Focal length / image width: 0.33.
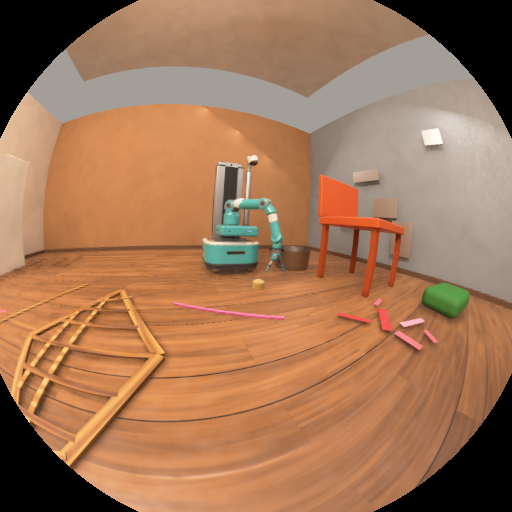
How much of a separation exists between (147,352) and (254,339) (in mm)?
346

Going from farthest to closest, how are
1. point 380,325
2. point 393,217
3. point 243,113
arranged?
1. point 243,113
2. point 393,217
3. point 380,325

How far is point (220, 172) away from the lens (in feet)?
4.549

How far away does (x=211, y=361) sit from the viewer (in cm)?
40.0

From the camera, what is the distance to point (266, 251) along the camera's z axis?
254.0 centimetres

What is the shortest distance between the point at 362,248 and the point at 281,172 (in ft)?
6.018

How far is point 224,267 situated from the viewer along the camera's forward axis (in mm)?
1209

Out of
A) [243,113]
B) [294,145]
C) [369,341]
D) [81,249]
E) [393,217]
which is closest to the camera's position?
[369,341]

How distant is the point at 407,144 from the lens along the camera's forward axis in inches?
44.38

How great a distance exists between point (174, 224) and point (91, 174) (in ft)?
5.705

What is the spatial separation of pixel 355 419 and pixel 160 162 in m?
2.950

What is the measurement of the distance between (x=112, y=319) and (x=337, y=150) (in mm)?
3299

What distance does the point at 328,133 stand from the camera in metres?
2.319

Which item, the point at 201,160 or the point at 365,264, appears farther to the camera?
the point at 201,160

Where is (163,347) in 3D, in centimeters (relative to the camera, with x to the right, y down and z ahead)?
(-28.6, 28.3, 41.8)

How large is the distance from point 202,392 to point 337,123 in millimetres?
3517

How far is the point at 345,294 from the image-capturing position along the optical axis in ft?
3.056

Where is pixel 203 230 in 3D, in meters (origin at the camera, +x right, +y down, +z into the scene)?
(-0.778, -0.378, 2.417)

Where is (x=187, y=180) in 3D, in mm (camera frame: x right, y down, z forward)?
(-1003, -1105, 2179)

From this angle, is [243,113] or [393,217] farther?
[243,113]

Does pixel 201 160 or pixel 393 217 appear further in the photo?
pixel 201 160

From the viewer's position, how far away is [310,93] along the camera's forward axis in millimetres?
2495

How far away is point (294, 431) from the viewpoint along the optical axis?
19.7 cm
